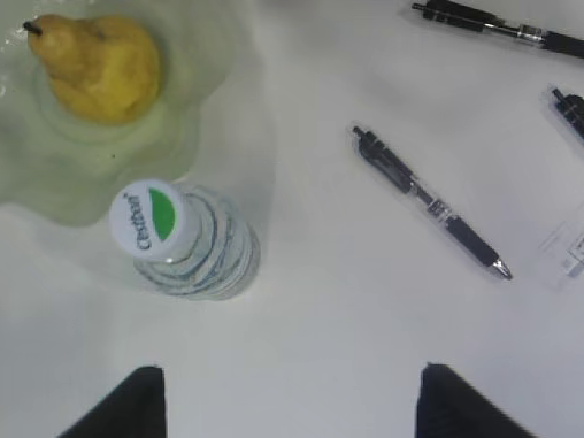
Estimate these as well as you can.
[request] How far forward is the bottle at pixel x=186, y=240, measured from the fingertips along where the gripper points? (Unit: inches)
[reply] Approximately 4.7in.
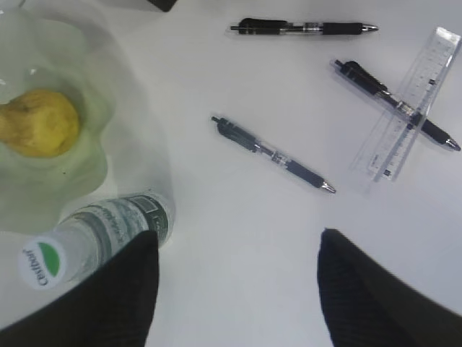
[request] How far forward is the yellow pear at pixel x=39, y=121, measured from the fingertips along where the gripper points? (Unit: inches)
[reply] Approximately 8.7in.
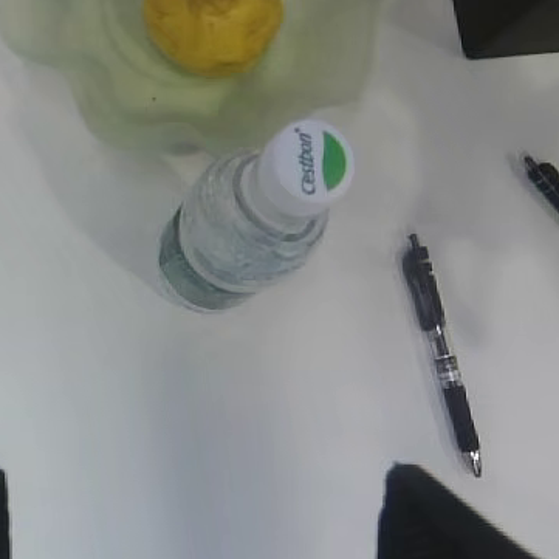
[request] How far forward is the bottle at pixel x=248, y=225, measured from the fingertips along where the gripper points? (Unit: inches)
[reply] Approximately 7.5in.
